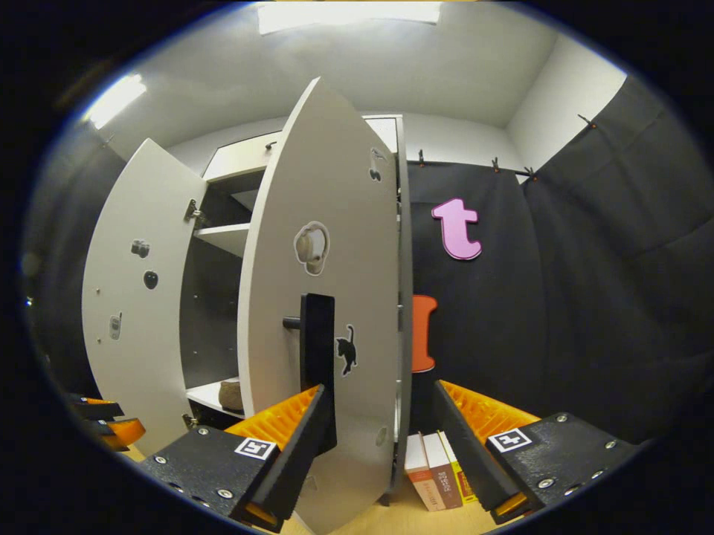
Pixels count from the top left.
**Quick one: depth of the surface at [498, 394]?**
approx. 553 mm

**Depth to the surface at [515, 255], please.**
approx. 694 mm

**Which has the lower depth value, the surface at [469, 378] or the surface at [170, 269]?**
the surface at [170, 269]

